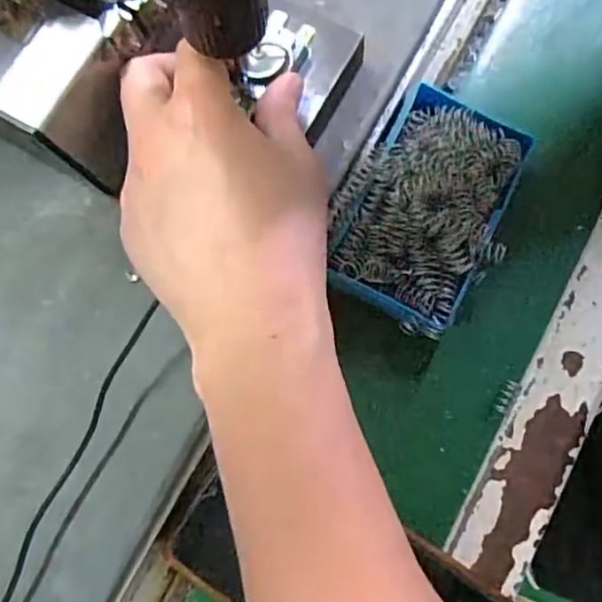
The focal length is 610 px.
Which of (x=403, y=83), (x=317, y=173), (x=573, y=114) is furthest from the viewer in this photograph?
(x=573, y=114)

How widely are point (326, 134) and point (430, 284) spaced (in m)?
0.092

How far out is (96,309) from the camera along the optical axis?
0.304 m

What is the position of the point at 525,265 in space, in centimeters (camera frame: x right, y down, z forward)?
(12.1, -1.9, 32.6)

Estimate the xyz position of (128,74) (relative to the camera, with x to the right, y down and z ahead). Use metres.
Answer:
(-0.069, -0.091, 0.245)

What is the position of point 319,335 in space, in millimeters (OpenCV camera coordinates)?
(6, 12, 208)

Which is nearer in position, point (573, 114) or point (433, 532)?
point (433, 532)

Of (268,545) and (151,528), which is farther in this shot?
(151,528)

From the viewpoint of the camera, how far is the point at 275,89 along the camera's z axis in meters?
0.268

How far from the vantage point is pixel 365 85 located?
12.32 inches

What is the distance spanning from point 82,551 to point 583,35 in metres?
0.380

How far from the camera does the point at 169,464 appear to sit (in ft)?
0.969

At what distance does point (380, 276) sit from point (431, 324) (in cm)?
3.4

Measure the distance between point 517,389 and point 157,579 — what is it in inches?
7.96

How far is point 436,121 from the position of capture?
0.313 m

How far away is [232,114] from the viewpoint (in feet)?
0.737

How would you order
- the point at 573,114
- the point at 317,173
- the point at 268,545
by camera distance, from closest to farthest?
the point at 268,545, the point at 317,173, the point at 573,114

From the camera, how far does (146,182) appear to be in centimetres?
22.9

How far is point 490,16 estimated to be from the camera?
0.363 metres

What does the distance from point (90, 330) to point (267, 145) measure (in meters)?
0.136

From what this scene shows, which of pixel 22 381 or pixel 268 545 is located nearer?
pixel 268 545

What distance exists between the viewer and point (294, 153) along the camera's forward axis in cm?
23.5

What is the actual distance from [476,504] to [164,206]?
21.2cm
